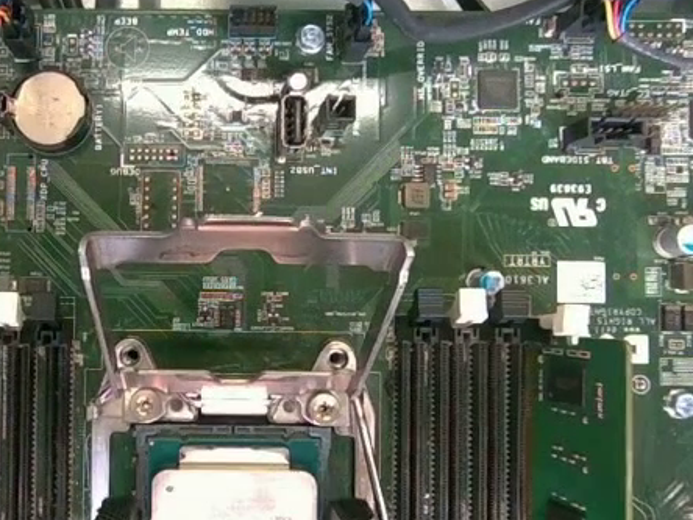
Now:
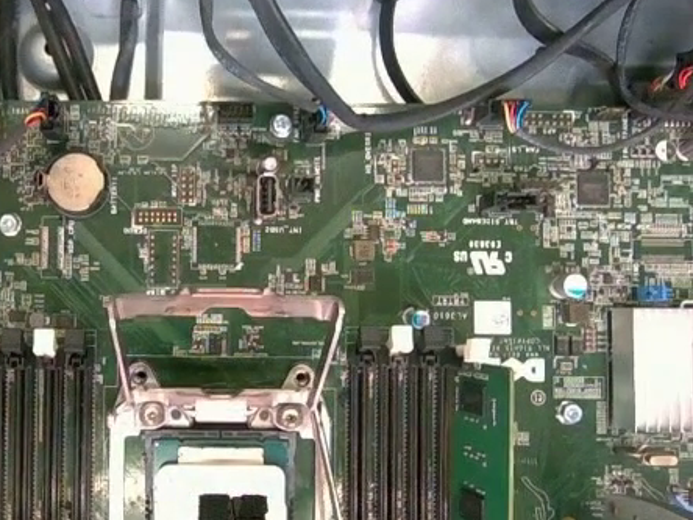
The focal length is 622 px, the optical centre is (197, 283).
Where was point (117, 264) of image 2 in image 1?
[102, 214]
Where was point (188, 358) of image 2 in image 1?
[191, 333]
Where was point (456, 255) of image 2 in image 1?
[534, 202]
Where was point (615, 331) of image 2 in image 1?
out of view
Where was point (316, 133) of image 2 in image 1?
[356, 43]
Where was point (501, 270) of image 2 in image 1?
[592, 222]
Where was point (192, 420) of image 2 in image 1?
[197, 412]
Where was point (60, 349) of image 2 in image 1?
[28, 320]
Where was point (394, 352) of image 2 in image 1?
[461, 322]
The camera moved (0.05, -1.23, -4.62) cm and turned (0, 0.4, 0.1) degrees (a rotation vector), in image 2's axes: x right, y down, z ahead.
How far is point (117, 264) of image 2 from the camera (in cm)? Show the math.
In image 1: (102, 214)
Lens distortion: small
With the camera's turn undone = (102, 214) rotated by (0, -0.4, -0.1) degrees = (97, 214)
Disparity in y = 214 - 264 = -50 px
Pixels from centre = 214 - 283 = -69 px
Depth = (focal length × move down - pixels from centre × move ahead) / disparity = (622 × (-1.23) - (-69) × (-4.62)) / (-50) = (-765.06 - 318.78) / (-50) = -1083.84 / (-50) = 21.7 cm
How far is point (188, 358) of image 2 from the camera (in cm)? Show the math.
In image 1: (191, 333)
Lens distortion: small
With the camera's turn undone = (191, 333) rotated by (0, -0.4, -0.1) degrees = (187, 333)
Disparity in y = 333 - 358 = -25 px
Pixels from centre = 333 - 283 = 50 px
Depth = (focal length × move down - pixels from centre × move ahead) / disparity = (622 × (-1.23) - 50 × (-4.62)) / (-25) = (-765.06 - (-231)) / (-25) = -534.06 / (-25) = 21.4 cm
